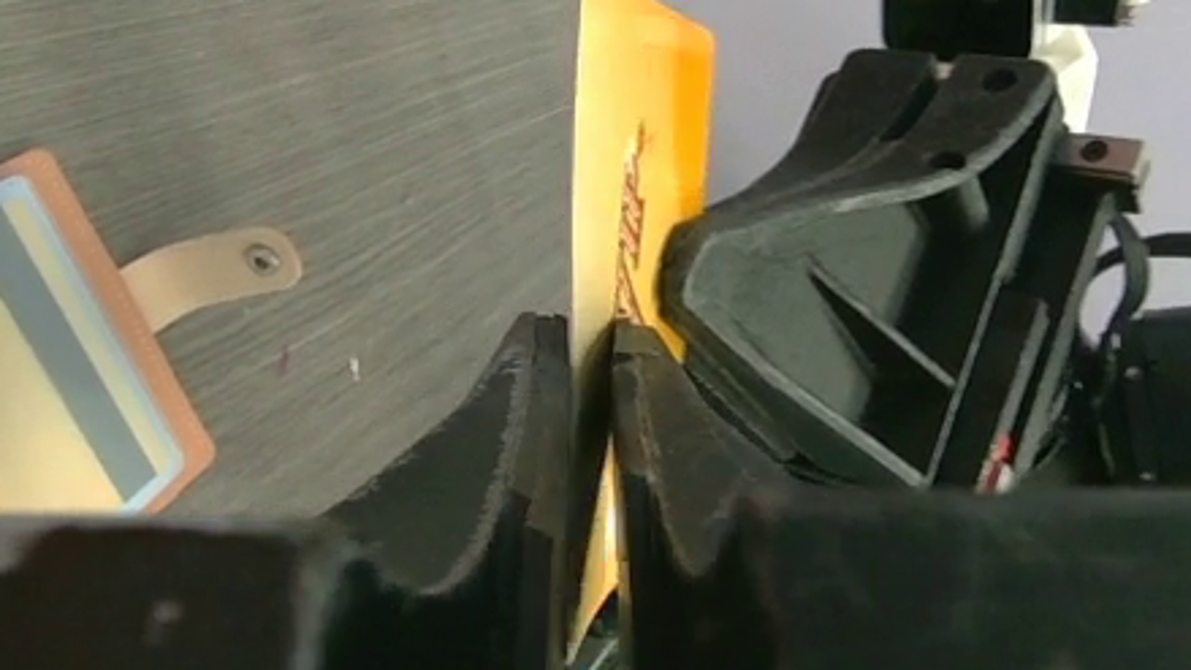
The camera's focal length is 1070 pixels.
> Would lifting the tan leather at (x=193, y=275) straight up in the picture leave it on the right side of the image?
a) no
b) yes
a) no
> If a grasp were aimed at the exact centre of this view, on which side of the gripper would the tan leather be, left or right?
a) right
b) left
b) left
